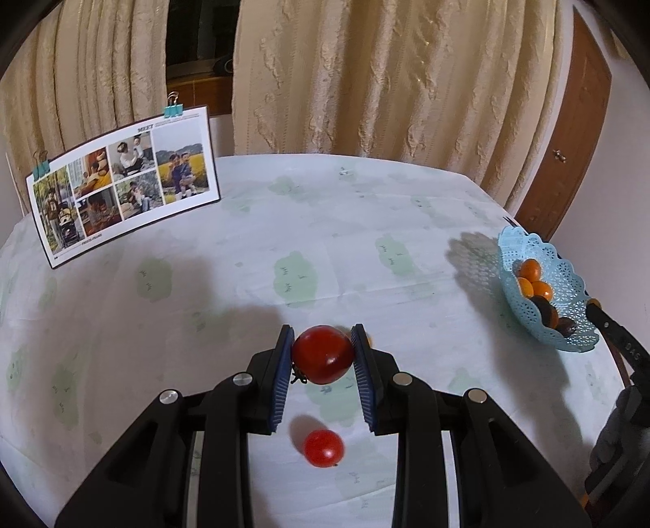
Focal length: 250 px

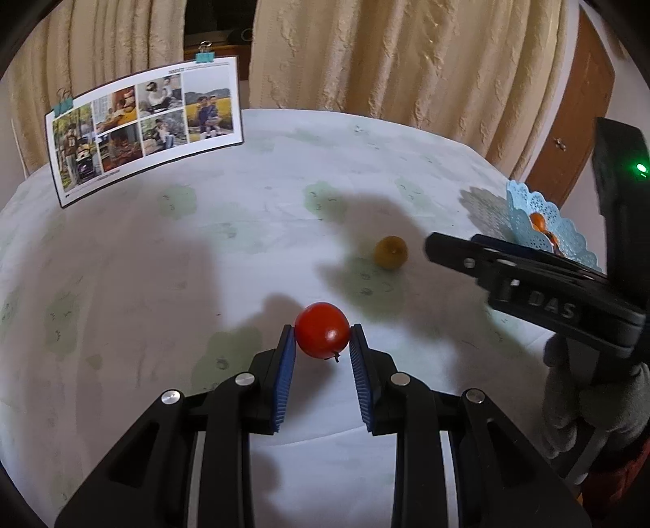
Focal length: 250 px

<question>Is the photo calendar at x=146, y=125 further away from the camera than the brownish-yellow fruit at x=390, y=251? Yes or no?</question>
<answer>yes</answer>
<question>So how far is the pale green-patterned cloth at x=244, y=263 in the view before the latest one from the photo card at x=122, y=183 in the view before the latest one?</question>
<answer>208mm</answer>
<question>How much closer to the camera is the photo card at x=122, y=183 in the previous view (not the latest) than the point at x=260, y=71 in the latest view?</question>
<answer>235mm</answer>
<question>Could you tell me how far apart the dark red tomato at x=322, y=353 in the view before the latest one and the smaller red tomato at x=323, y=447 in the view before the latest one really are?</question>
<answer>77mm</answer>
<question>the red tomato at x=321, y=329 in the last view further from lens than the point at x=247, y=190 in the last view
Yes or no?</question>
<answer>no</answer>
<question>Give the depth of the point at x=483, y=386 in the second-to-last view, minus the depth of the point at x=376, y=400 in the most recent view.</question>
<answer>108mm</answer>
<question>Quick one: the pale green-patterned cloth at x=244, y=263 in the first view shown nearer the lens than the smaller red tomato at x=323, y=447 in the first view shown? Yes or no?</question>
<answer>no</answer>
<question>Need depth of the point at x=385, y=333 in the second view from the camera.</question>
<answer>159mm</answer>
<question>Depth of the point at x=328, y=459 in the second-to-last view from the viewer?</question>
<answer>122mm</answer>
